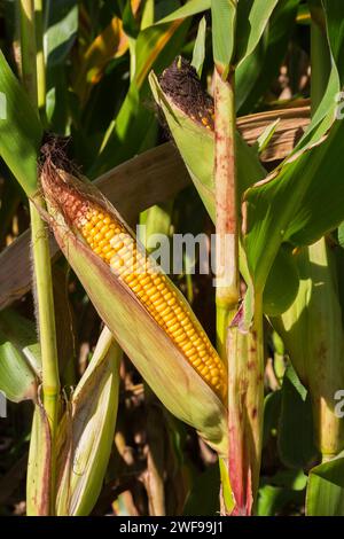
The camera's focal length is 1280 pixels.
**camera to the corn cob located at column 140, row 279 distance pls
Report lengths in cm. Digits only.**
89.5

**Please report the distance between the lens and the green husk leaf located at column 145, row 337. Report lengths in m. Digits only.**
0.886

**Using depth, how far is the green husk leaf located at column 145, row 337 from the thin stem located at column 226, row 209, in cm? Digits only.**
11.0

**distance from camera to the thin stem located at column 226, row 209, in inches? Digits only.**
33.5

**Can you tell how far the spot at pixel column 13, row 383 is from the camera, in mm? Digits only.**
1018

